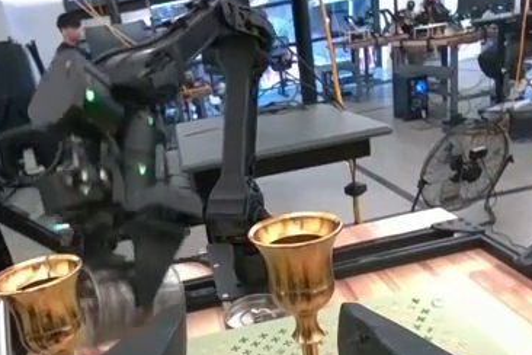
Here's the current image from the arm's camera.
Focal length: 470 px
The distance separating the gold candle stick holder at (45, 322) from the fingertips is 0.097 meters.
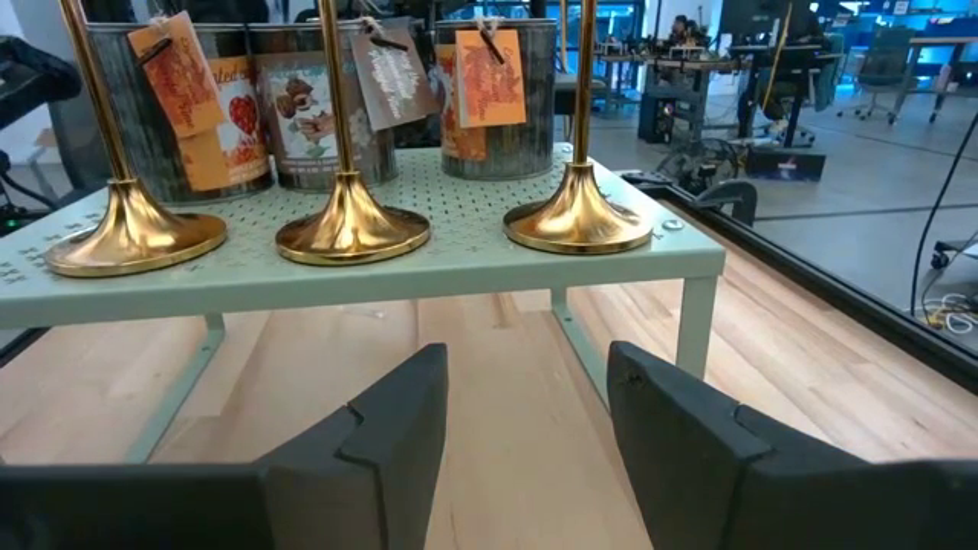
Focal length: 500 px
The distance separating the gold candle stick holder at (144, 239) from the fingertips is 0.178 meters.
